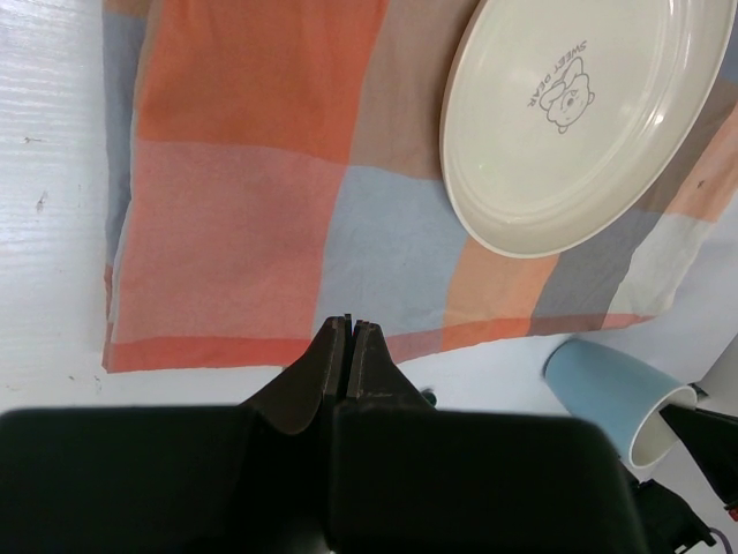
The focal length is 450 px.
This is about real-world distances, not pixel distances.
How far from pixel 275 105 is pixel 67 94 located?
7.8 centimetres

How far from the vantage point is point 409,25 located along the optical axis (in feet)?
0.665

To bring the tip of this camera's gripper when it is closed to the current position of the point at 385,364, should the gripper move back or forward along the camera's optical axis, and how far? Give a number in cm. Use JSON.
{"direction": "back", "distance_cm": 4.5}

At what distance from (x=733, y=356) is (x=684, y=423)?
0.437 meters

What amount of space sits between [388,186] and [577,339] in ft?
0.983

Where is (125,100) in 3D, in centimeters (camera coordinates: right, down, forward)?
(-9.4, -6.9, 17.3)

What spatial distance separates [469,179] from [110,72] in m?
0.186

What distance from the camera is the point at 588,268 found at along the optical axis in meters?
0.381

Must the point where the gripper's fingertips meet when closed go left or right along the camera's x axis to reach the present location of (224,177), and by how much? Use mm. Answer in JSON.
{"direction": "left", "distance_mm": 59}

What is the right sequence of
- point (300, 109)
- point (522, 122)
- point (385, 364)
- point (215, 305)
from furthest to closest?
point (522, 122), point (215, 305), point (300, 109), point (385, 364)

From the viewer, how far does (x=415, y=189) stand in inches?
10.16

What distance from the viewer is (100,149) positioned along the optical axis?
0.183 metres

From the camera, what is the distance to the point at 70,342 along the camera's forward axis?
0.730 feet

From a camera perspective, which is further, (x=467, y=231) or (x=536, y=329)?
(x=536, y=329)

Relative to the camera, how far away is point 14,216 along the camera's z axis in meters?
0.182

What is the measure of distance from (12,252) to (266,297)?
11.5 centimetres

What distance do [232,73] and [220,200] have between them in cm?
5.6

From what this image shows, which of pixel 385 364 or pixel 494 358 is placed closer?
pixel 385 364

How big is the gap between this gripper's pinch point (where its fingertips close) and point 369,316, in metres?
0.148

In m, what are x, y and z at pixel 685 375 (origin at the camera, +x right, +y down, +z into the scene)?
(0.465, 0.139, 0.658)

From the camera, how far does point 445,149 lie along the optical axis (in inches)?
9.19

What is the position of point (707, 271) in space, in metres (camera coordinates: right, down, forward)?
(0.373, -0.010, 0.494)

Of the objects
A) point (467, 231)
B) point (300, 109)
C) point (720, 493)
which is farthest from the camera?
point (720, 493)

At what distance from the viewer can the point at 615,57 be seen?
26.5cm

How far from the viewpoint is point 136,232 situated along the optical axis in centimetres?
19.6

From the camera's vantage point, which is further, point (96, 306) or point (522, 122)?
point (522, 122)

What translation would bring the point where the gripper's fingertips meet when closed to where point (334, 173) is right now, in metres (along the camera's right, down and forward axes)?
(-0.011, -0.071, 0.081)
